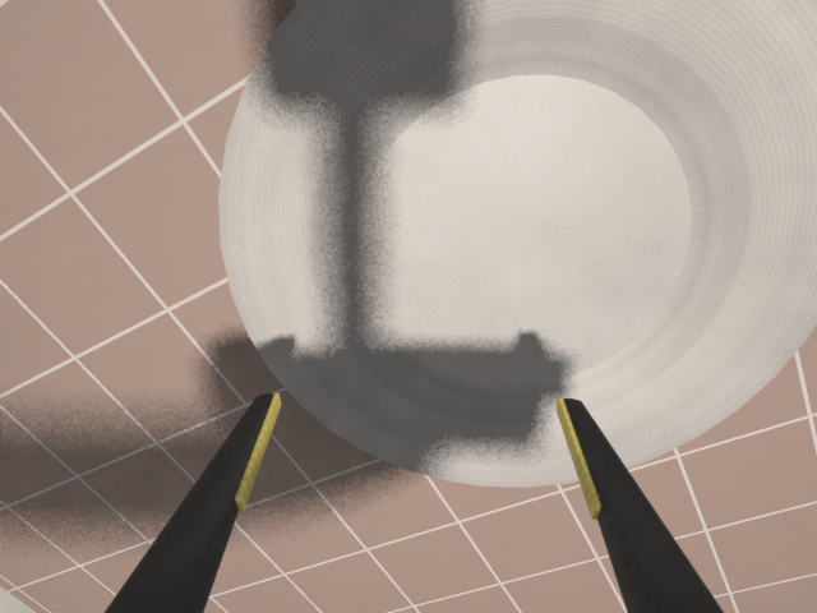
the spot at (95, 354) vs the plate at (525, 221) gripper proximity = The plate
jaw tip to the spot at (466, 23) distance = 0.098m
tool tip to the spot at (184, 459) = 0.138m
